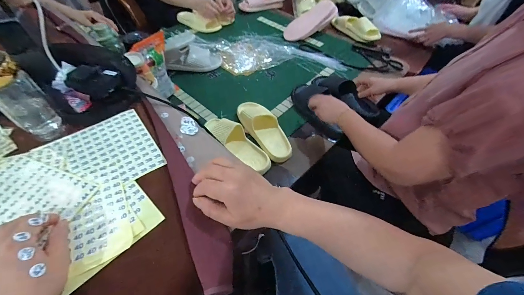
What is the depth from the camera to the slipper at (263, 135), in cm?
74.9
